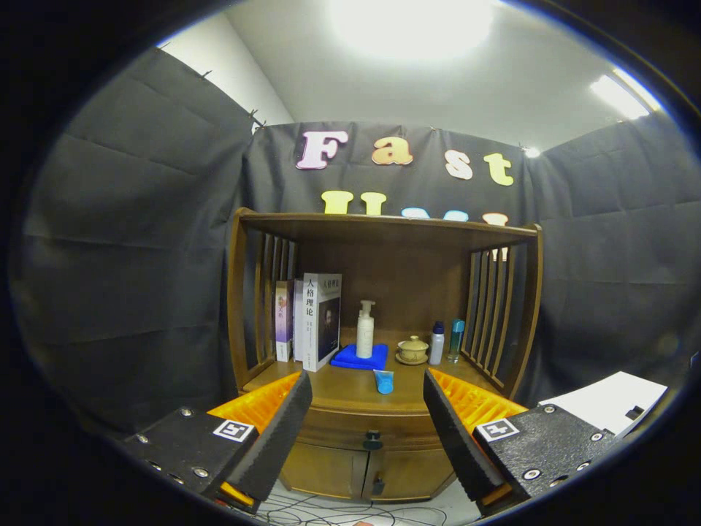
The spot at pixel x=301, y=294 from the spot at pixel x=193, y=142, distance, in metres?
0.972 metres
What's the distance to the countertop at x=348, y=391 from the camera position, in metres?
0.418 metres
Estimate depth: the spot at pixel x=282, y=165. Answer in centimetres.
117.6 centimetres
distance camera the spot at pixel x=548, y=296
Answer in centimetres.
88.7 centimetres
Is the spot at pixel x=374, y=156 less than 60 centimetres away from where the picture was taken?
No
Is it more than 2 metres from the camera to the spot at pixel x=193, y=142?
No
